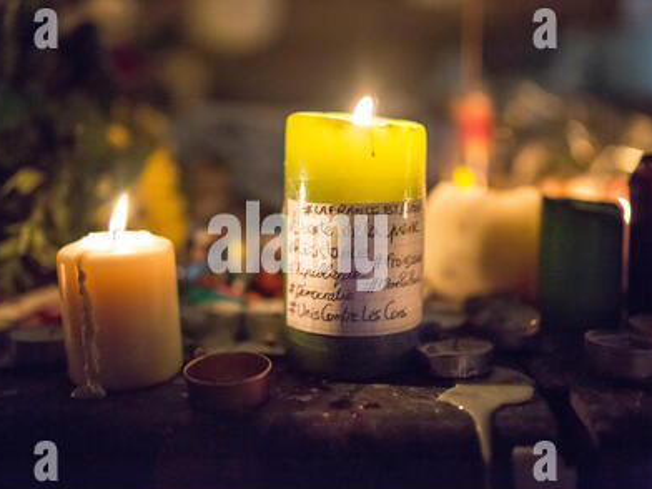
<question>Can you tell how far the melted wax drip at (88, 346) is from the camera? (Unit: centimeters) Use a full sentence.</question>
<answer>Seen from the camera, the melted wax drip at (88, 346) lies at a depth of 46.2 cm.</answer>
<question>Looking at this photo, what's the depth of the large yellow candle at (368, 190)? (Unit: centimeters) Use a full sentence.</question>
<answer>The camera sees the large yellow candle at (368, 190) at a depth of 46.4 cm.</answer>
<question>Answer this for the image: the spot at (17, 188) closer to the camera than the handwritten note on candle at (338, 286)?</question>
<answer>no</answer>
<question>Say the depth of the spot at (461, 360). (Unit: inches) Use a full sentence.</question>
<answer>The depth of the spot at (461, 360) is 18.8 in.</answer>
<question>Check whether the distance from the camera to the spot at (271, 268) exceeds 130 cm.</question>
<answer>no</answer>
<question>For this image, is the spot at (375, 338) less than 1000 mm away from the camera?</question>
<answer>yes</answer>
